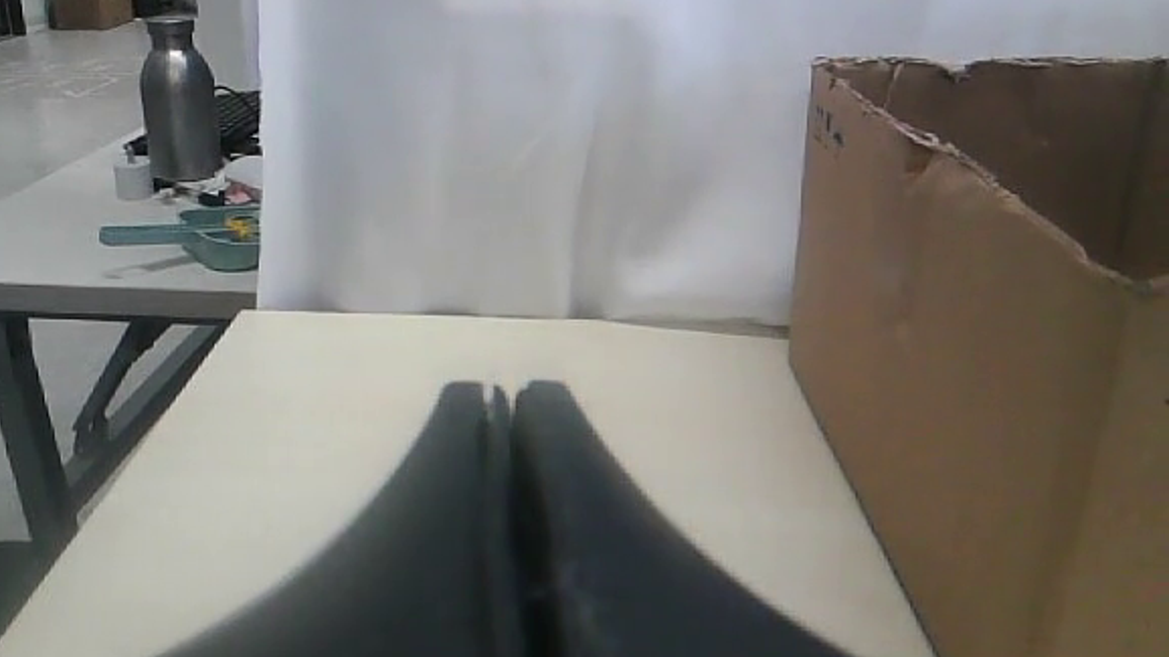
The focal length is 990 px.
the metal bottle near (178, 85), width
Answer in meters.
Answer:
Approx. 0.061 meters.
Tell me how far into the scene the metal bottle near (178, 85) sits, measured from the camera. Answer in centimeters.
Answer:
Approx. 88.3 centimeters.
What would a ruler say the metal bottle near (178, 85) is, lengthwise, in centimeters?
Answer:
Approx. 15.0 centimeters.
